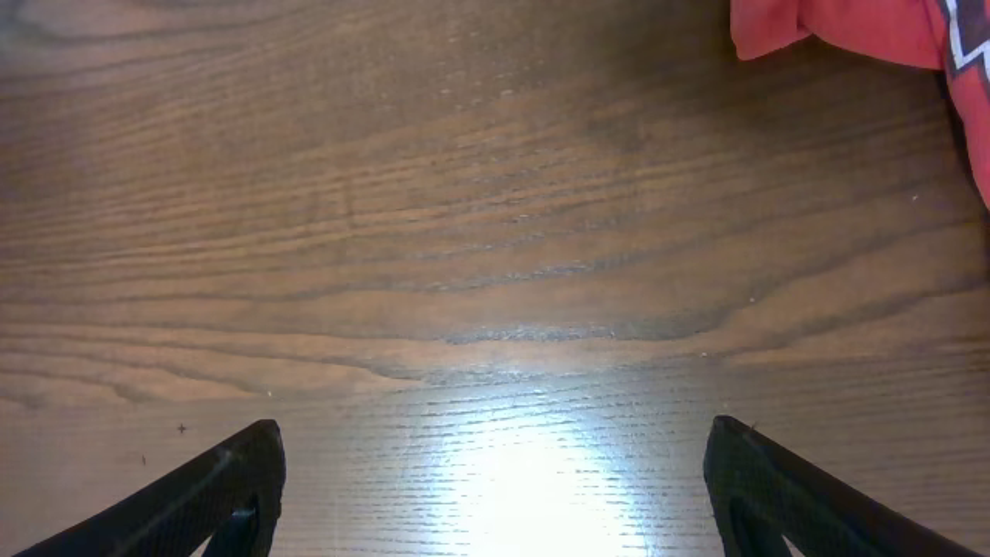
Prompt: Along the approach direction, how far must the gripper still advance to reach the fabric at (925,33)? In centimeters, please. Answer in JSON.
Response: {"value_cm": 12.7}

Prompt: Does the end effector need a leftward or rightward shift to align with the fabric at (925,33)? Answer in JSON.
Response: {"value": "right"}

